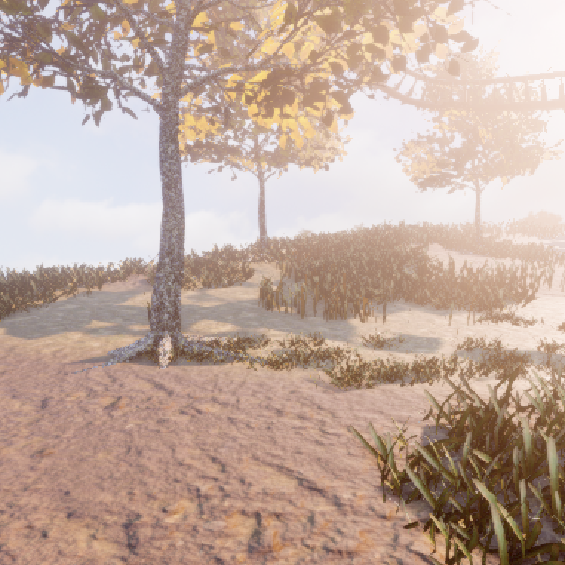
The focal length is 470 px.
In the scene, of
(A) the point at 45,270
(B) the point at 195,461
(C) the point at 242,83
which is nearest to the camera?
(B) the point at 195,461

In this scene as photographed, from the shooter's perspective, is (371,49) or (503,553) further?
(371,49)

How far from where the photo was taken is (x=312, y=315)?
17.5 meters

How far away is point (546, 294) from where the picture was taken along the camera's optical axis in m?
20.3

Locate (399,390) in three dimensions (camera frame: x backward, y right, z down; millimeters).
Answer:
(-9305, 2403, 2240)

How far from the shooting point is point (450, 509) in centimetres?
480

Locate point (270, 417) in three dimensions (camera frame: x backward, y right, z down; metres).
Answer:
(-7.79, -0.19, 2.31)

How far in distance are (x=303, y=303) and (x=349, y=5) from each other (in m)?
8.63

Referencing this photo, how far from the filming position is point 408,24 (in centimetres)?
1370

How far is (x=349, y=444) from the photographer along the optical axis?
664cm

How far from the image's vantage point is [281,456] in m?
6.24

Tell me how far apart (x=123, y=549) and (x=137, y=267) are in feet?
76.0

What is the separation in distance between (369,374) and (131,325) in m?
8.80

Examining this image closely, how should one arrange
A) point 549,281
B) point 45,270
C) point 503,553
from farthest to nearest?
1. point 45,270
2. point 549,281
3. point 503,553

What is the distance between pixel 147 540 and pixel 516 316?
16.1 meters

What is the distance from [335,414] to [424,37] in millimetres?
12113

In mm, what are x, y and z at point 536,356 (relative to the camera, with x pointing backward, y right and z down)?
(-11159, 6303, 1863)

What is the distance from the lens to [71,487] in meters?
5.42

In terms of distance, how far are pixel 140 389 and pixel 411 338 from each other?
8151mm

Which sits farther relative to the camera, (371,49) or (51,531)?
(371,49)

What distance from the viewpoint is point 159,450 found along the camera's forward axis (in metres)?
6.48

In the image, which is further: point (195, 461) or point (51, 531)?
point (195, 461)

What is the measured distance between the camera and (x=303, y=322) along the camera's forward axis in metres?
16.3
